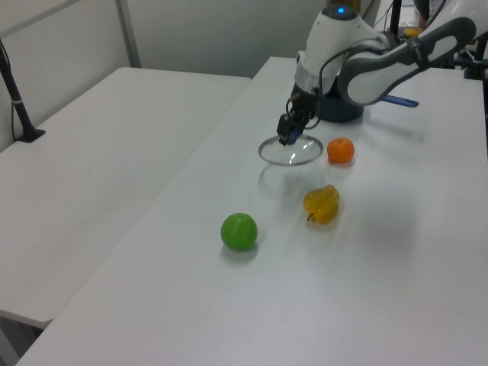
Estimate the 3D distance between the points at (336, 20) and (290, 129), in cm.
29.2
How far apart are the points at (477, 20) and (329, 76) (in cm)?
29.8
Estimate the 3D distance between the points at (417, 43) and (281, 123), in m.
0.358
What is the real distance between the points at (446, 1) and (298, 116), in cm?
39.1
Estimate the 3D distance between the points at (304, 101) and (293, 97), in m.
0.033
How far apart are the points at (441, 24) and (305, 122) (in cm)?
42.1
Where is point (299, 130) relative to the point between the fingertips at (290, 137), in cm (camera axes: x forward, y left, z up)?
1.0, -2.5, 2.1
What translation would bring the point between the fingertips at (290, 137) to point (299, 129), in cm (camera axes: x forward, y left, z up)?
0.9, -2.4, 2.2
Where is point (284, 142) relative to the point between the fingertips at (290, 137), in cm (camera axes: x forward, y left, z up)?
-3.0, 1.6, -1.6
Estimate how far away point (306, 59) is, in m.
0.995
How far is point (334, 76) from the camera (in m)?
1.011
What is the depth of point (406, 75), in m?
0.876
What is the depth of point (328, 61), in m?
0.967
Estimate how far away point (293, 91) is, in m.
1.067
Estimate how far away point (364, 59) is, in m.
0.890
